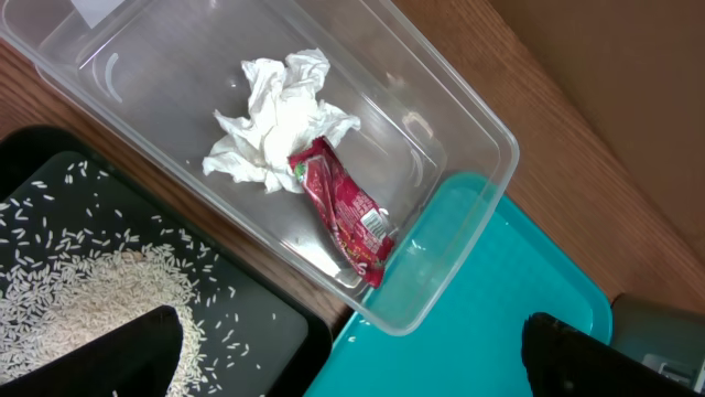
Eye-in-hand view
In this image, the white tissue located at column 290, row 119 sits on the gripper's left.
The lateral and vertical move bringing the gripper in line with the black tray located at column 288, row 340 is 58 mm left and 179 mm down.
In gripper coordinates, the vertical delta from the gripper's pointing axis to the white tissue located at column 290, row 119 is 6 mm up.
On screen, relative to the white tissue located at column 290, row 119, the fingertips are lower.
